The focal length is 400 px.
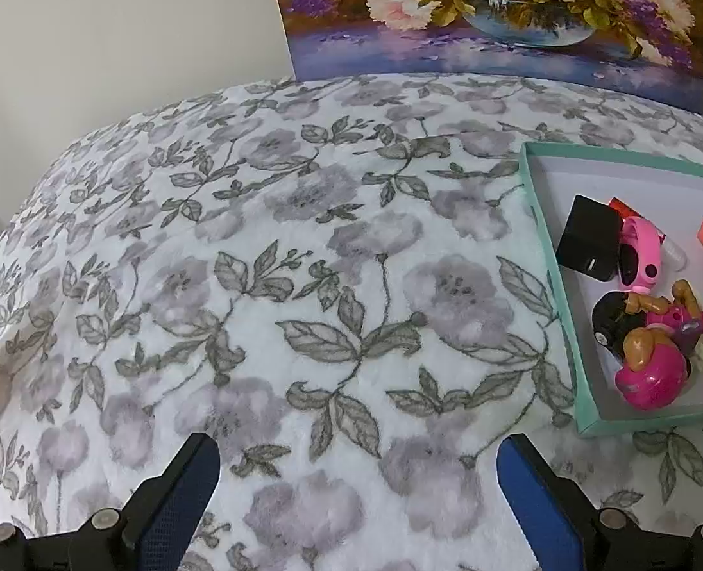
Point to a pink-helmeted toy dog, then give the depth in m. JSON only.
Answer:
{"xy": [654, 374], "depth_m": 0.142}

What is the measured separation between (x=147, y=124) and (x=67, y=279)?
12.25 inches

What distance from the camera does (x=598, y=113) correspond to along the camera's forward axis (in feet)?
1.185

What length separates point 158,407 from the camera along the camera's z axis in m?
0.238

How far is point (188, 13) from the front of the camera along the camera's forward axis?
450 mm

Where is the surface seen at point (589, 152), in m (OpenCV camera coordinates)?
(0.203, -0.121, 0.283)

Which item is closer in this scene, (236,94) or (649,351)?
(649,351)

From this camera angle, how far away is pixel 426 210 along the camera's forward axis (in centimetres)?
30.1

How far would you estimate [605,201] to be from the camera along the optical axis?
276 mm

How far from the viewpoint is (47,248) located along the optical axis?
0.396 meters

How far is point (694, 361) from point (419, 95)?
15.01 inches

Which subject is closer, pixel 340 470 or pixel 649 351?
pixel 649 351

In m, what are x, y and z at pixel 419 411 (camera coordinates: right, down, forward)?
(0.038, 0.070, 0.211)

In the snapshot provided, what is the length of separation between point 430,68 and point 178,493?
0.515m

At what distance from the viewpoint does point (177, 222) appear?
1.148 feet

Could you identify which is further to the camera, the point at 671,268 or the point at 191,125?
the point at 191,125

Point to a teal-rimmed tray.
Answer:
(691, 414)

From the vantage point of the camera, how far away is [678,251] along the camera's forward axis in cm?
21.9

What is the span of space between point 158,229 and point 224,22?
34.8 centimetres
